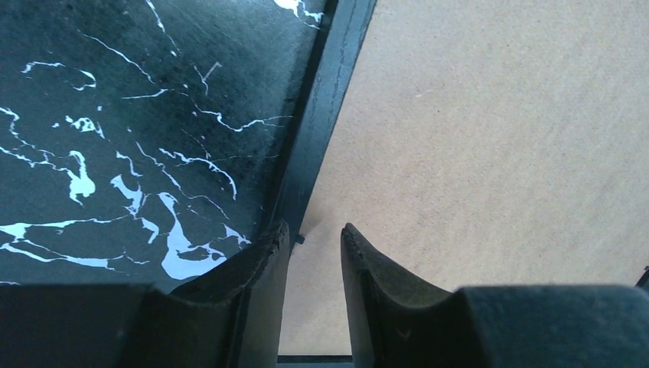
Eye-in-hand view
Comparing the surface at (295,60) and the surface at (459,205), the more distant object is the surface at (459,205).
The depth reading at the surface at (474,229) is 0.206 meters.
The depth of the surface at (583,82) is 0.183 meters.
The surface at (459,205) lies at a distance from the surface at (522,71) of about 0.078 meters.
